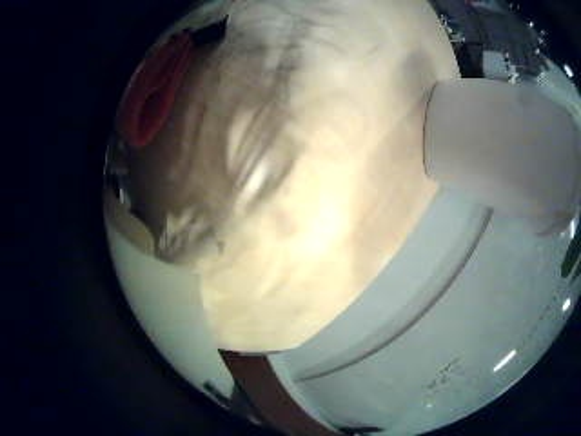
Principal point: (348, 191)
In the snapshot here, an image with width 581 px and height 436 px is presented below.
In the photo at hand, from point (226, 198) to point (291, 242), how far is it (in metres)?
0.059

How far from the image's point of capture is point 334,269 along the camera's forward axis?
0.150 metres

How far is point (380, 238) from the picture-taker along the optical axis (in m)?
0.181

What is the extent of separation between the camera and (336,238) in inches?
5.13

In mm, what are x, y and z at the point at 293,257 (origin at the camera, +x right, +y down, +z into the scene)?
(-49, 57, 108)

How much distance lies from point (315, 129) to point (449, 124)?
5.42 inches

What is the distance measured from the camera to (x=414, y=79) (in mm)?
108

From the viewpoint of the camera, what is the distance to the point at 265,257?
9.3cm

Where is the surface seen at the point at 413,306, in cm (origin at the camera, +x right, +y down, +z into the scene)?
(29.8, 52.7, 47.0)

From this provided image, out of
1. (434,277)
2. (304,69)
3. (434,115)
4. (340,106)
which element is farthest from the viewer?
(434,277)

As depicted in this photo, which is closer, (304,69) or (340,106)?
(304,69)

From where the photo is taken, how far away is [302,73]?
0.061 meters

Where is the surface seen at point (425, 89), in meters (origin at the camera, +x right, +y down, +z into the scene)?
(0.092, -0.121, 0.123)

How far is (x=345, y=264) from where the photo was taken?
0.159 meters

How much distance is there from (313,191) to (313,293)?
0.464 feet

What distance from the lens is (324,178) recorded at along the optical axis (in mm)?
98

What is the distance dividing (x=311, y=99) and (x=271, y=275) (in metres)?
0.144

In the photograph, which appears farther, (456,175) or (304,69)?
(456,175)

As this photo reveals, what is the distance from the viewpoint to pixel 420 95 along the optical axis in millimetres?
122

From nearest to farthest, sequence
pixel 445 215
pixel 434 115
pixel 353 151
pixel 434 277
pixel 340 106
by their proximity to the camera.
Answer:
pixel 340 106, pixel 353 151, pixel 434 115, pixel 434 277, pixel 445 215

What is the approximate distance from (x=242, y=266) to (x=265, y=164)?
0.084 metres

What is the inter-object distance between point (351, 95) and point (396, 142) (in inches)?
2.60

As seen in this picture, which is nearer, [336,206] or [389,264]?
[336,206]
